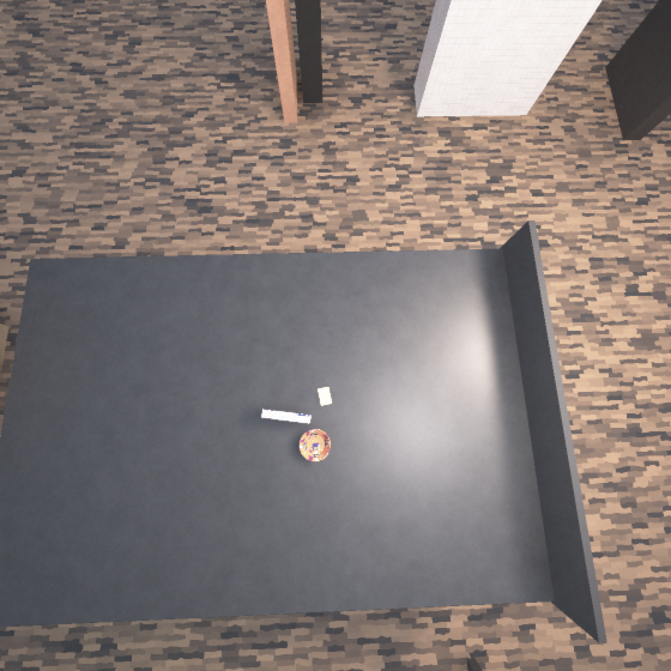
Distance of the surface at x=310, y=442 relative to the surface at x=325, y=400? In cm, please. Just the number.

14

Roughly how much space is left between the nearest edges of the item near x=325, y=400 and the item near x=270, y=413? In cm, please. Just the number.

4

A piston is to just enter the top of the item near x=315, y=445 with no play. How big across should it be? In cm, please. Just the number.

9

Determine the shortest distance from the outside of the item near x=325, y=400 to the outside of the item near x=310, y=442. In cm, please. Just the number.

8

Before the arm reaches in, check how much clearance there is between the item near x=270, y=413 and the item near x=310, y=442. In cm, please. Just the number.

2

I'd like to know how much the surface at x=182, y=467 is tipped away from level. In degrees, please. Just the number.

0

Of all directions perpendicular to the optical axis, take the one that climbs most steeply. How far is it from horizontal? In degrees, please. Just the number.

13

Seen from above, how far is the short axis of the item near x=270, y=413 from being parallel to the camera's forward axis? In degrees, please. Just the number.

7

